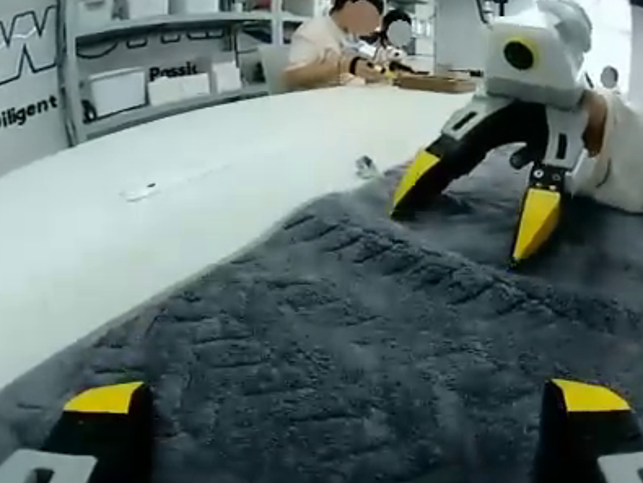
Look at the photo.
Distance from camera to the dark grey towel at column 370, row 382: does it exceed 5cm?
yes
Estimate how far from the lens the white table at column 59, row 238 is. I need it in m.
approx. 0.240m
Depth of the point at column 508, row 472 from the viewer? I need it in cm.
approx. 7.8cm
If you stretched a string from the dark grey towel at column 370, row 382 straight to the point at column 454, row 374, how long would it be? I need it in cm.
approx. 3.3cm
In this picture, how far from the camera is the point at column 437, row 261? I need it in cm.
approx. 18.4cm
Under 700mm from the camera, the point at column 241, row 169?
yes
